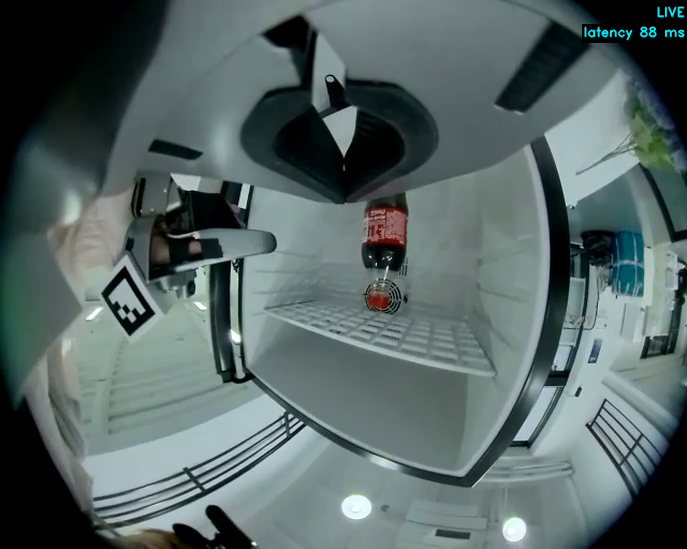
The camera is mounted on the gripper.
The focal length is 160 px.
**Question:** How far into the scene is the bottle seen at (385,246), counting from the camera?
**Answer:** about 19.5 cm

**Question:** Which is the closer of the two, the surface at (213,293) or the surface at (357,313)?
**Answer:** the surface at (213,293)

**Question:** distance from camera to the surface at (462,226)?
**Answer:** about 26.3 cm

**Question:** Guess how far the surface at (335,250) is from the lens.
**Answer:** about 40.6 cm

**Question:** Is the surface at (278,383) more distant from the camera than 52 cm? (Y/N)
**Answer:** N

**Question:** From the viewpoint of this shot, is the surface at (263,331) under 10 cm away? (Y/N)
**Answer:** N

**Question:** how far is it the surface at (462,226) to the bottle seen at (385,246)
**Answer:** about 19.6 cm

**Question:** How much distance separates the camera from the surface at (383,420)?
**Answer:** about 17.1 cm

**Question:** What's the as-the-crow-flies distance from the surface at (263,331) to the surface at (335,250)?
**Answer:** about 25.1 cm

